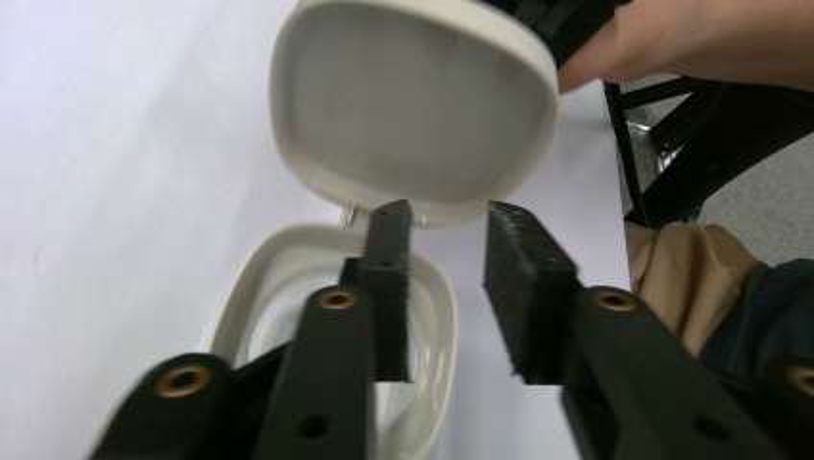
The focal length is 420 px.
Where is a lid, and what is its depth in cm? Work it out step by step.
Pixel: (413, 81)
Endpoints: (273, 113), (555, 113)
Apparent size = 555 - 273 = 282 px
Real size ~ 7.7 cm
Distance = focal length * real size / apparent size = 420 * 7.7 / 282 = 11.5 cm
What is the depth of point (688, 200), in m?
0.46
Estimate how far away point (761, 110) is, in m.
0.36
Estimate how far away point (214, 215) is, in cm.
23.9
